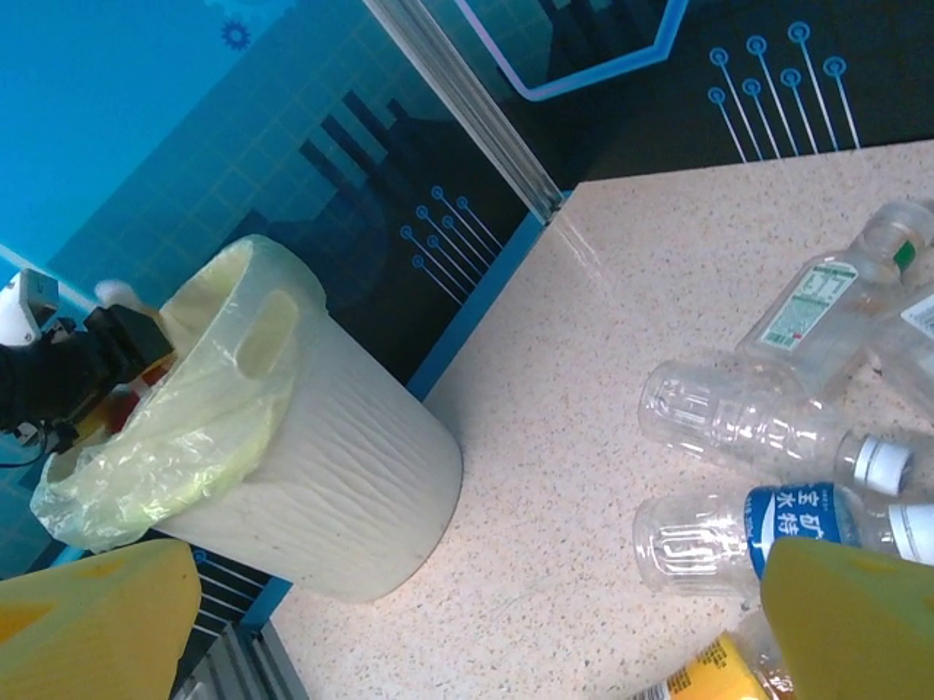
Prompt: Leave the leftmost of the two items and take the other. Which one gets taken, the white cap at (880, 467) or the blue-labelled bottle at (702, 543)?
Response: the white cap

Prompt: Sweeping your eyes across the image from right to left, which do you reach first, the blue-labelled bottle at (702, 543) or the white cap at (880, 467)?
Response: the white cap

